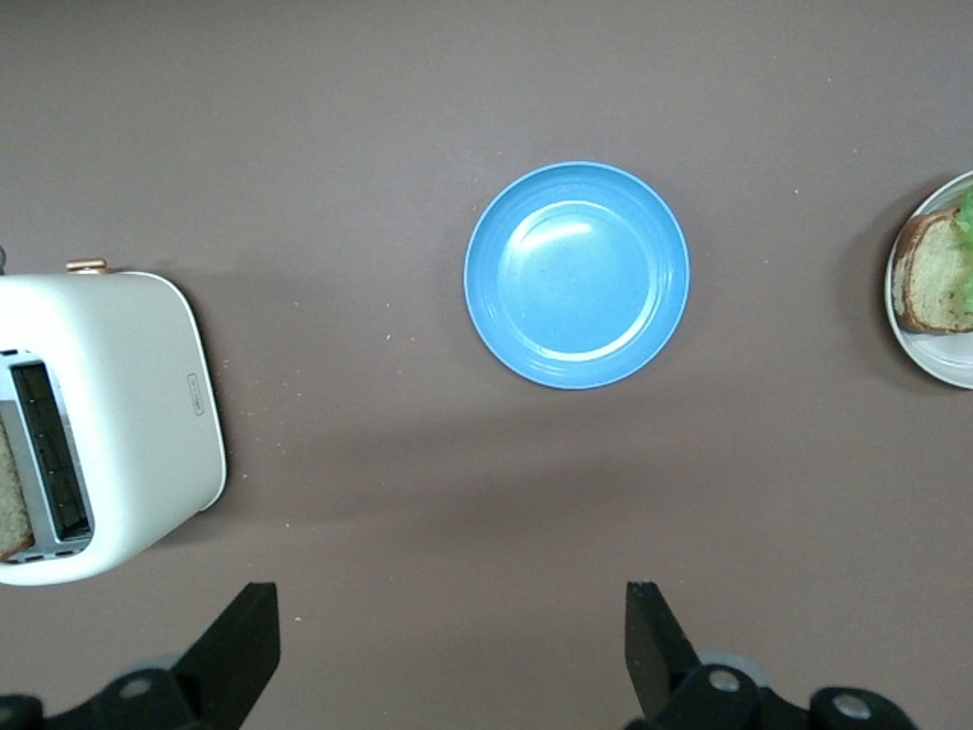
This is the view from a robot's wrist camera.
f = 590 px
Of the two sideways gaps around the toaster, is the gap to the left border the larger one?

no

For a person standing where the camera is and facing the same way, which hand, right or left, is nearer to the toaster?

left

